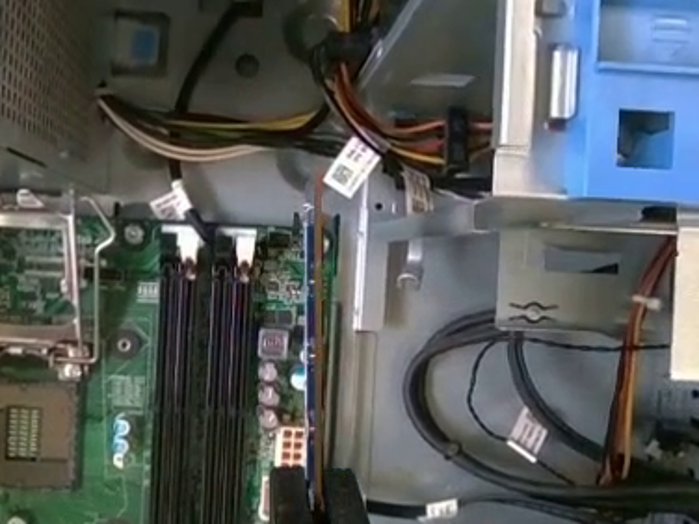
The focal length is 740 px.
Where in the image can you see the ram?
(313, 350)

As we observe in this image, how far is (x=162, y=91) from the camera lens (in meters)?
0.290

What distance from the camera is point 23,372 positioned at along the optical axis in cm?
27.3

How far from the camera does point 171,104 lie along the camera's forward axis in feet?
0.952

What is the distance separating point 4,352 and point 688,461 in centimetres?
27.7

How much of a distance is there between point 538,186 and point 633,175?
0.056 feet

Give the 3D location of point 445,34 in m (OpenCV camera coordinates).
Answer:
(0.024, -0.057, 0.189)

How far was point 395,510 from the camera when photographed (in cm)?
29.7

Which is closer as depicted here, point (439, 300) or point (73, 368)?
point (73, 368)

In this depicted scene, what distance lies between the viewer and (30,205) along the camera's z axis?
0.817 ft

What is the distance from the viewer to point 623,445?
0.261 meters

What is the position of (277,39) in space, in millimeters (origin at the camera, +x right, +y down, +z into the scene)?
(-29, -90, 297)

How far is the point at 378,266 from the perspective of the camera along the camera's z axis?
29.8 centimetres

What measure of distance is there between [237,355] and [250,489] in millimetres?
53

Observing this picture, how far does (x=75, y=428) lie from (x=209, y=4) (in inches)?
6.97

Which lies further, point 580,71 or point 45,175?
point 45,175

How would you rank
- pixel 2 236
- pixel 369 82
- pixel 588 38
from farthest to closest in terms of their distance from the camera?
1. pixel 2 236
2. pixel 369 82
3. pixel 588 38

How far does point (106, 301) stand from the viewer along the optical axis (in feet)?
0.911
